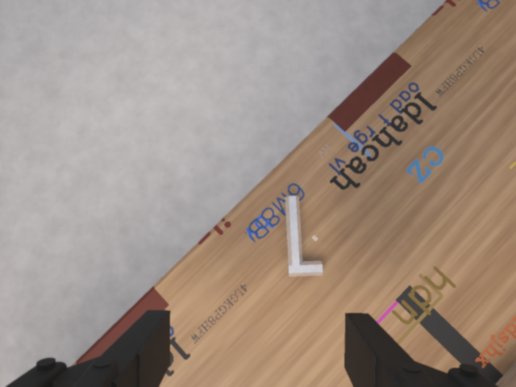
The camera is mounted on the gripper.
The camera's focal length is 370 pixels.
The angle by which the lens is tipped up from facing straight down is 10°.
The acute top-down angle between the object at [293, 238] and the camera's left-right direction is 88°.
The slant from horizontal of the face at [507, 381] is 90°.
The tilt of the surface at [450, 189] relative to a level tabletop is 0°.
